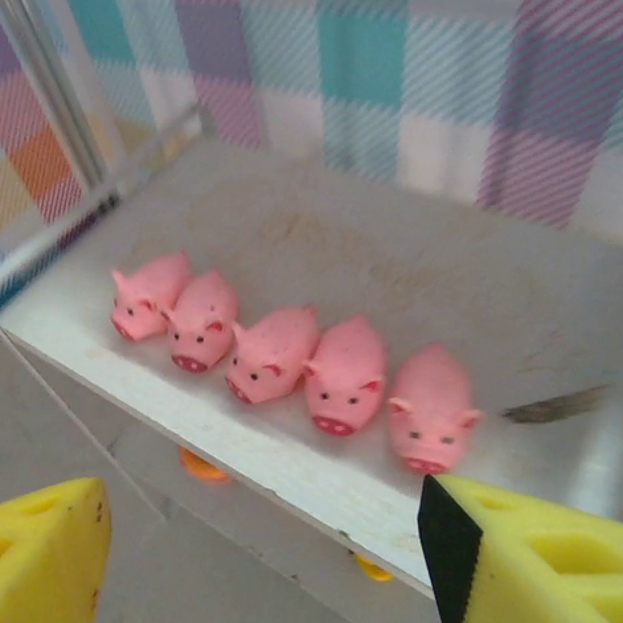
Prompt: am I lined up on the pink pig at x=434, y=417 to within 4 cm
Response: No

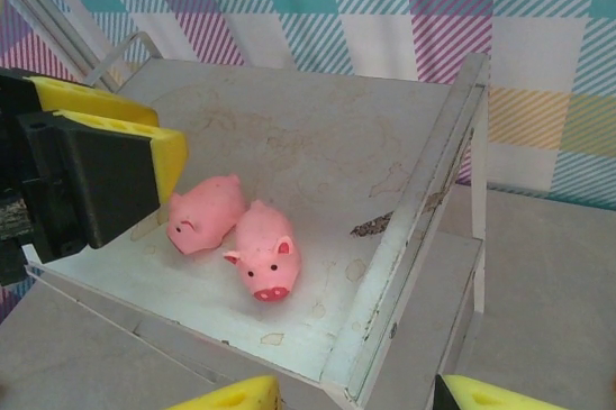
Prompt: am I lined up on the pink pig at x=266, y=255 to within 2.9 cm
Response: No

